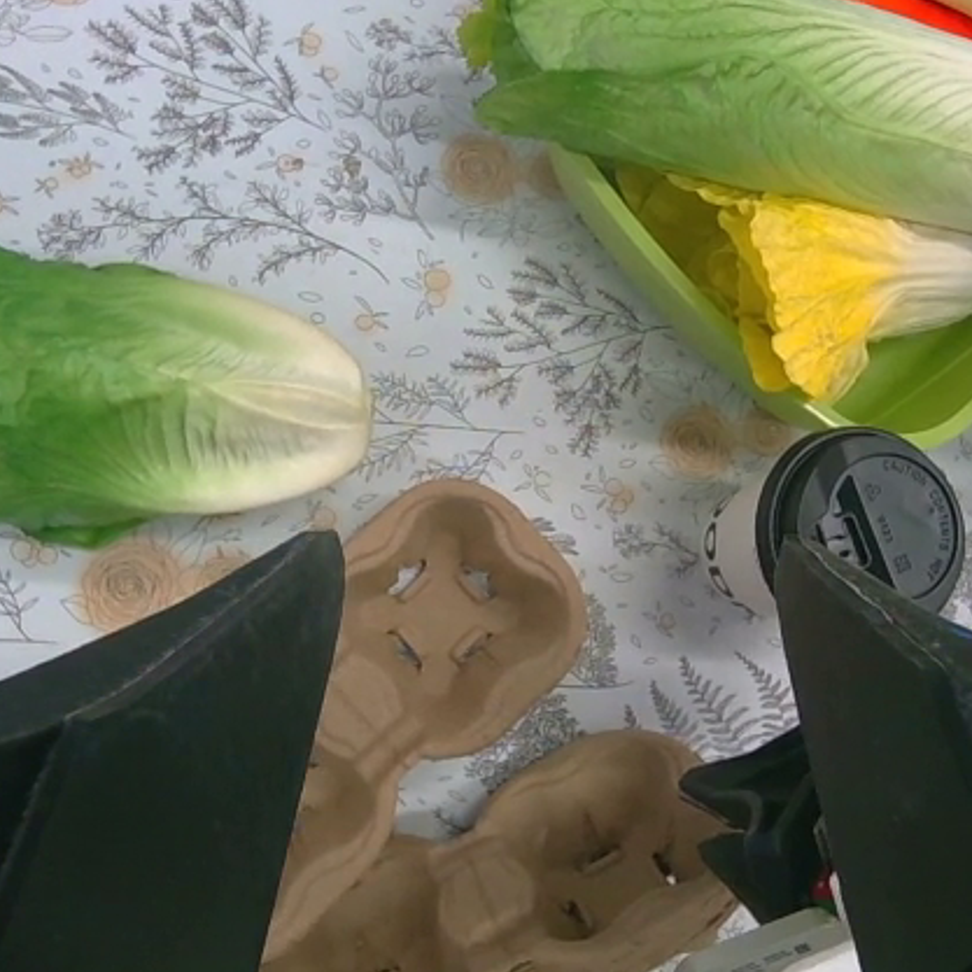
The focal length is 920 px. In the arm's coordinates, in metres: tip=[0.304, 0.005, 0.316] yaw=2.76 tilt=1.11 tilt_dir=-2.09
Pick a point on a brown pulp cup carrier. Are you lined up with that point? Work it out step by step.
Brown pulp cup carrier: pixel (462, 614)
Where the gripper would land if lowered straight down: (406, 617)
Error right in the image ≈ 0.025 m
Error up in the image ≈ 0.002 m
Image right, in the arm's axes = (cos(yaw), sin(yaw)) = (cos(2.76), sin(2.76)) = (-0.928, 0.372)
Image up, in the arm's axes = (-sin(yaw), cos(yaw)) = (-0.372, -0.928)
Move = error right * image right + error up * image up = 0.025 * (-0.928, 0.372) + 0.002 * (-0.372, -0.928) = (-0.024, 0.007) m
Target = tip + move = (0.304, 0.005) + (-0.024, 0.007) = (0.280, 0.012) m
Distance to move = sqrt((-0.024)^2 + 0.007^2) = 0.025 m
Lined up (within 0.02 m)? 0.025 >= 0.02, so no
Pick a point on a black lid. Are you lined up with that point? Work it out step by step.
Black lid: pixel (851, 490)
Where the gripper would land if lowered straight down: (406, 617)
Error right in the image ≈ 0.163 m
Error up in the image ≈ 0.047 m
Image right, in the arm's axes = (cos(yaw), sin(yaw)) = (cos(2.76), sin(2.76)) = (-0.928, 0.372)
Image up, in the arm's axes = (-sin(yaw), cos(yaw)) = (-0.372, -0.928)
Move = error right * image right + error up * image up = 0.163 * (-0.928, 0.372) + 0.047 * (-0.372, -0.928) = (-0.169, 0.017) m
Target = tip + move = (0.304, 0.005) + (-0.169, 0.017) = (0.135, 0.022) m
Distance to move = sqrt((-0.169)^2 + 0.017^2) = 0.170 m
Lined up (within 0.02 m)? 0.170 >= 0.02, so no
